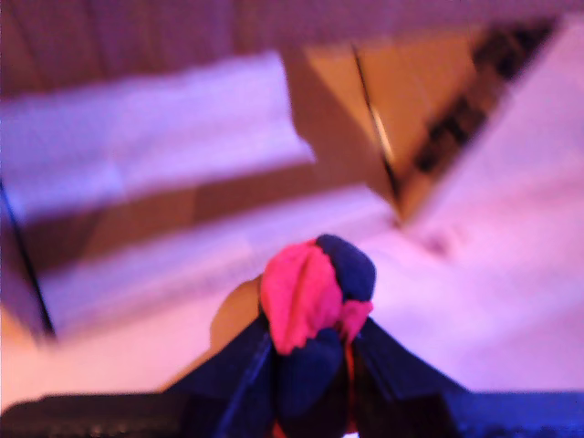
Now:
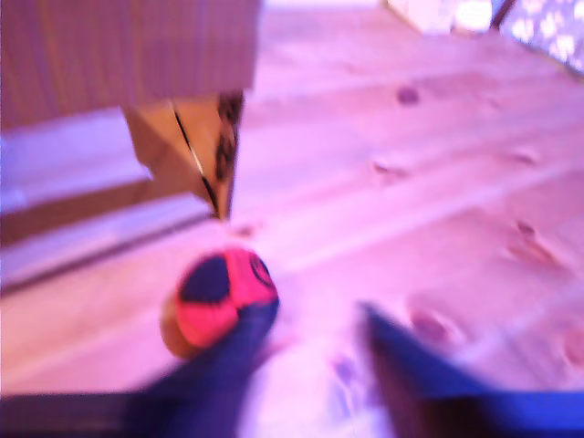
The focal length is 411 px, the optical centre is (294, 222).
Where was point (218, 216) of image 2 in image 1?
[401, 222]
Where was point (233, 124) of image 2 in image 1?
[504, 78]
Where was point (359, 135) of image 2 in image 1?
out of view
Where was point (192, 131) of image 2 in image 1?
[381, 87]
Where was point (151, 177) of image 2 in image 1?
[312, 159]
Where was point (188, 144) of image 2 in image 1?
[370, 108]
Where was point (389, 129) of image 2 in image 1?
out of view
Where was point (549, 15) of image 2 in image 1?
out of view
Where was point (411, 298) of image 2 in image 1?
out of view
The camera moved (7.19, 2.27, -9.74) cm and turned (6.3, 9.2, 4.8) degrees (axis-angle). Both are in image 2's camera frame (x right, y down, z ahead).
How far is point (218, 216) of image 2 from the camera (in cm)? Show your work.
Match in image 1: (401, 222)
Lens distortion: small
Without the rotation = (401, 222) rotated by (-6.3, -9.2, -4.8) degrees = (335, 261)
Shift in x = 335 - 218 = 117 px
Pixels from centre = 335 - 294 = 41 px
Depth = (focal length * move right - pixels from centre * move ahead) / shift = (411 * 7.19 - 41 * (-9.74)) / 117 = (2955.09 - (-399.34)) / 117 = 3354.43 / 117 = 28.7 cm
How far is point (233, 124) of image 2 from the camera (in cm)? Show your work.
Match in image 1: (504, 78)
Lens distortion: small
Without the rotation = (504, 78) rotated by (-6.3, -9.2, -4.8) degrees = (412, 121)
Shift in x = 412 - 233 = 179 px
Pixels from centre = 412 - 294 = 118 px
Depth = (focal length * move right - pixels from centre * move ahead) / shift = (411 * 7.19 - 118 * (-9.74)) / 179 = (2955.09 - (-1149.32)) / 179 = 4104.41 / 179 = 22.9 cm
